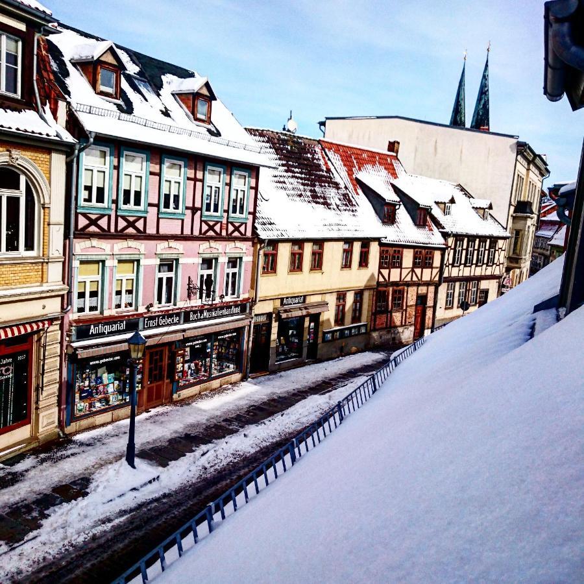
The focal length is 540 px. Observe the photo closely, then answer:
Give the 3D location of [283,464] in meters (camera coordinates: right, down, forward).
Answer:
(-0.14, 2.95, 9.21)

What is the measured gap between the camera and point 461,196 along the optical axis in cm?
3656

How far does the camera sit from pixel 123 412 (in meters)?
16.6

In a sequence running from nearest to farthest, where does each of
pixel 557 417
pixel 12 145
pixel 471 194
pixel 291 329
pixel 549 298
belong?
pixel 557 417, pixel 549 298, pixel 12 145, pixel 291 329, pixel 471 194

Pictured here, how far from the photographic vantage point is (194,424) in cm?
1648

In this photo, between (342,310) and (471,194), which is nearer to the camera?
(342,310)

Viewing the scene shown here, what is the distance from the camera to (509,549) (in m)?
2.84

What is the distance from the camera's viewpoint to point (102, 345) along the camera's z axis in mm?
15320

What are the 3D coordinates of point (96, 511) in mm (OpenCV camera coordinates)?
(-4060, 4545, 11211)

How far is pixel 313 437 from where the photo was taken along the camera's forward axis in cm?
1113

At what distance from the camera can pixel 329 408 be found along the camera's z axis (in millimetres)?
17969

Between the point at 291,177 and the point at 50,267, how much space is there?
13.6m

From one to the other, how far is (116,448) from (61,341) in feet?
10.4

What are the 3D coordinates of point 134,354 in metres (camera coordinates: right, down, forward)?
(-3.68, 1.46, 12.62)

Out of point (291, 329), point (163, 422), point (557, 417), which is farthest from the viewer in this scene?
point (291, 329)

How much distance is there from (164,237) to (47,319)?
15.2 feet

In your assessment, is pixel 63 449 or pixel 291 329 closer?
pixel 63 449

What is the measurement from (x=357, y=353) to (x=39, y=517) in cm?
1846

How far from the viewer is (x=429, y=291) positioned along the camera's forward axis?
31656mm

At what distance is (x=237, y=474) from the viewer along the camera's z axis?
1341 cm

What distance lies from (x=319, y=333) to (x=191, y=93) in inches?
464

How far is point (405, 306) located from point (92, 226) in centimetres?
1953

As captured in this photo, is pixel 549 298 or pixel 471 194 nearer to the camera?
pixel 549 298
